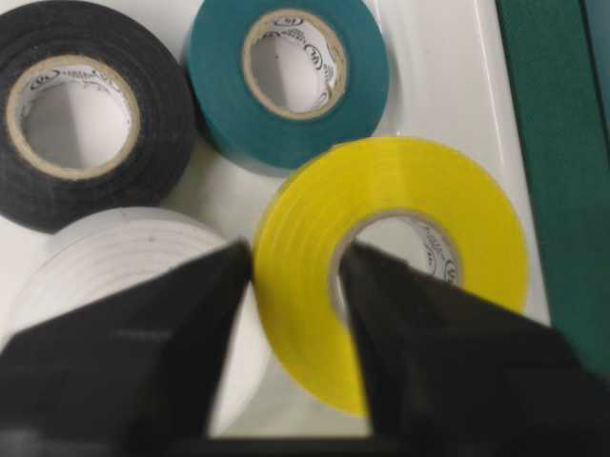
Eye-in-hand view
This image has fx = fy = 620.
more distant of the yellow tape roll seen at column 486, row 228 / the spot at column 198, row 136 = spot at column 198, row 136
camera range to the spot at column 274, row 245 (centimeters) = 14.4
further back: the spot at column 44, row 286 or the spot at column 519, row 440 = spot at column 44, row 286
